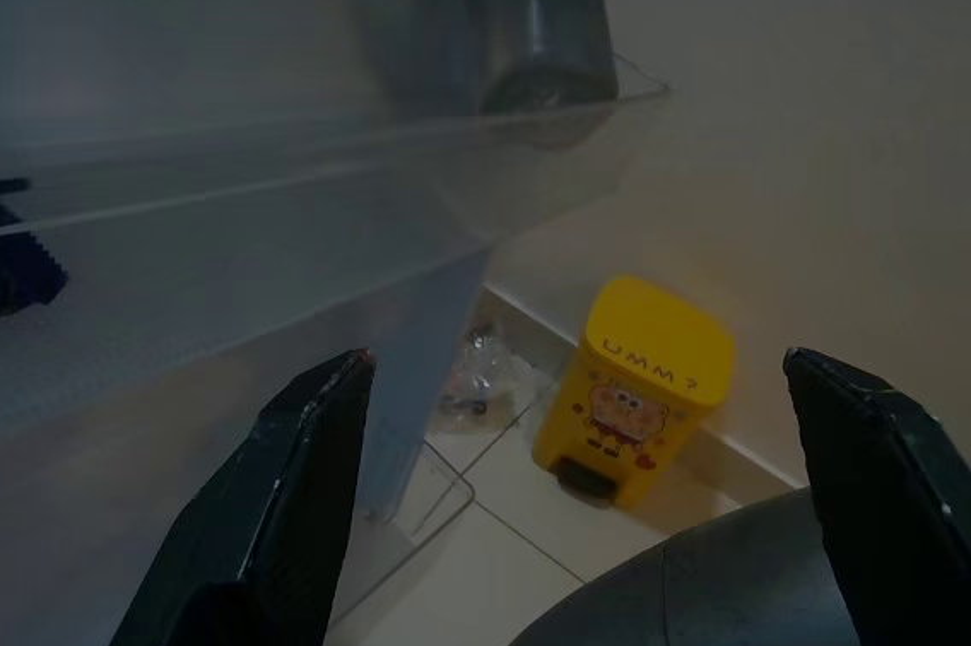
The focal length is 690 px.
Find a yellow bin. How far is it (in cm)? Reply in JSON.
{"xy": [647, 392], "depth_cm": 96.3}
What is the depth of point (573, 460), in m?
1.083
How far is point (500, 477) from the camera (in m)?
1.056
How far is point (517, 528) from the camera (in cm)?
99.3
